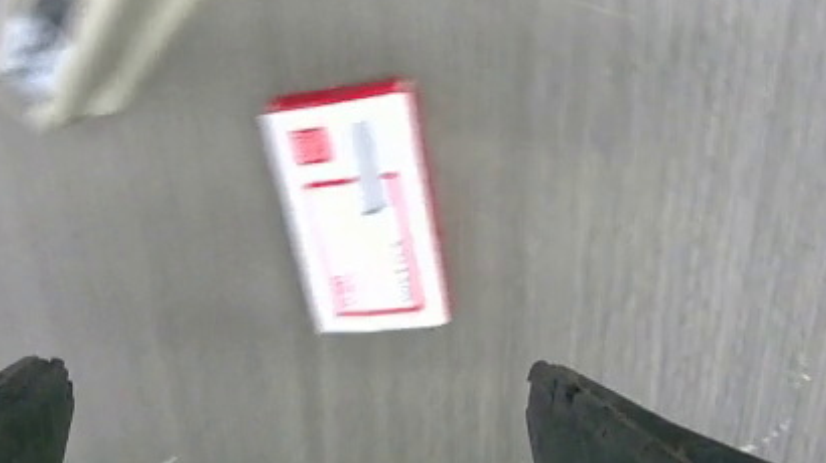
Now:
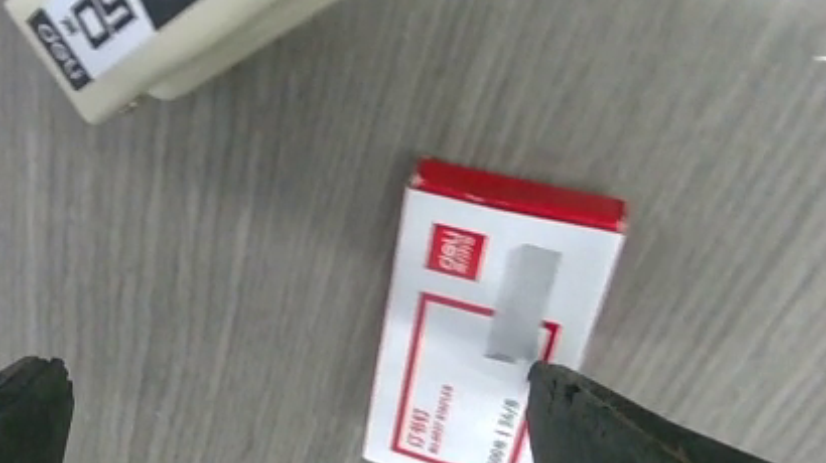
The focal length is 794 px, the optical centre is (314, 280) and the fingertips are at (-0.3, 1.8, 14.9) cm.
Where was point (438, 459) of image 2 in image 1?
[367, 310]
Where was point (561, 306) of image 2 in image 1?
[388, 158]
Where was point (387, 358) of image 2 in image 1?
[302, 243]
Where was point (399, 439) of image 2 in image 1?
[337, 305]
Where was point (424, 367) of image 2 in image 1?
[327, 239]
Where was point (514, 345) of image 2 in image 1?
[375, 198]
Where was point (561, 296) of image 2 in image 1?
[384, 151]
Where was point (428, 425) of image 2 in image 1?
[349, 285]
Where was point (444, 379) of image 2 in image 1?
[343, 243]
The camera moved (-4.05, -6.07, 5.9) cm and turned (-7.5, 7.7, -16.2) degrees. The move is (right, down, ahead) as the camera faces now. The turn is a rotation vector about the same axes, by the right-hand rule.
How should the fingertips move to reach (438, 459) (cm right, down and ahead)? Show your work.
In image 1: (367, 310)
Lens distortion: small
Corrected for the turn = (367, 310) rotated by (7.5, -7.7, 16.2) degrees = (266, 206)
Disparity in y = 206 - 459 = -253 px
Pixels from centre = 206 - 280 = -74 px
Depth = (focal length × move down - pixels from centre × move ahead) / disparity = (794 × (-6.07) - (-74) × 5.9) / (-253) = (-4819.58 - (-436.6)) / (-253) = -4382.98 / (-253) = 17.3 cm
Right of the camera = (x - centre x) × depth / focal length = (438 - 314) × 17.3 / 794 = 2.7 cm
Down from the camera = (y - centre y) × depth / focal length = (459 - 280) × 17.3 / 794 = 3.9 cm
Offset = (right, down, depth) - fingertips = (2.7, 3.9, 17.3) - (-0.3, 1.8, 14.9) = (3.0, 2.1, 2.4) cm
Between the fingers? no
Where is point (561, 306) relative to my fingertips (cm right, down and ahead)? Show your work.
In image 1: (388, 158)
Lens distortion: small
Corrected for the turn = (388, 158) rotated by (7.5, -7.7, 16.2) degrees = (330, 62)
Disparity in y = 62 - 306 = -244 px
Pixels from centre = 62 - 280 = -218 px
Depth = (focal length × move down - pixels from centre × move ahead) / disparity = (794 × (-6.07) - (-218) × 5.9) / (-244) = (-4819.58 - (-1286.2)) / (-244) = -3533.38 / (-244) = 14.5 cm
Right of the camera = (x - centre x) × depth / focal length = (561 - 314) × 14.5 / 794 = 4.5 cm
Down from the camera = (y - centre y) × depth / focal length = (306 - 280) × 14.5 / 794 = 0.5 cm
Offset = (right, down, depth) - fingertips = (4.5, 0.5, 14.5) - (-0.3, 1.8, 14.9) = (4.8, -1.3, -0.4) cm
Between the fingers? maybe
